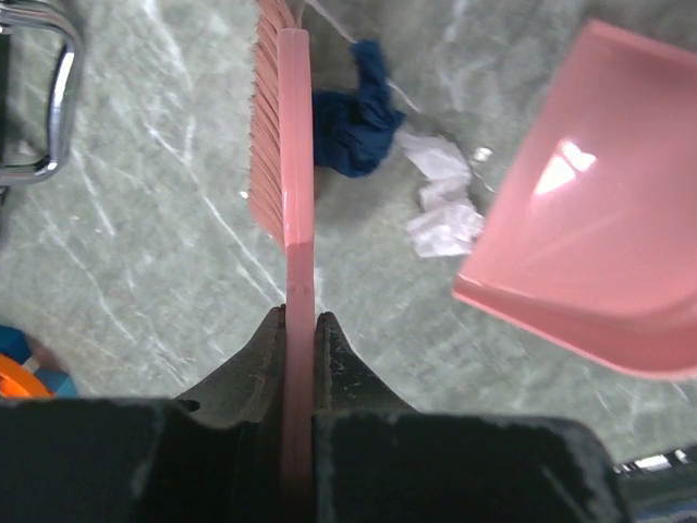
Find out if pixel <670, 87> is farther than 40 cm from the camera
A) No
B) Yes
A

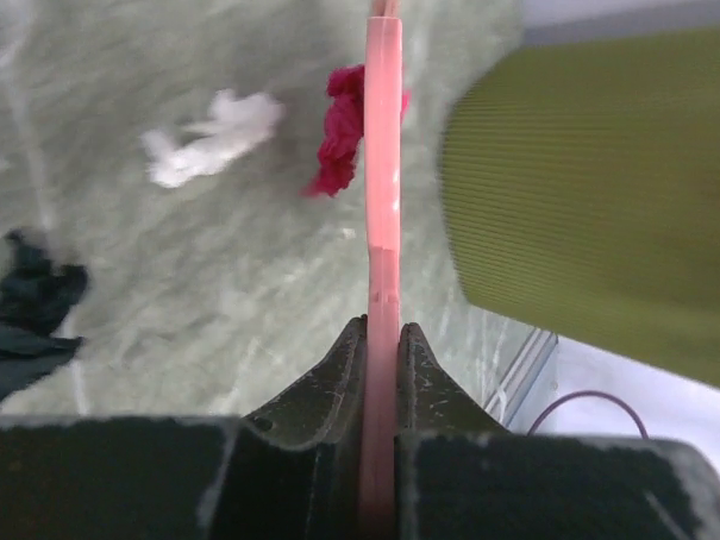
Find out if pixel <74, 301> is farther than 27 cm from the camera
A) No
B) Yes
A

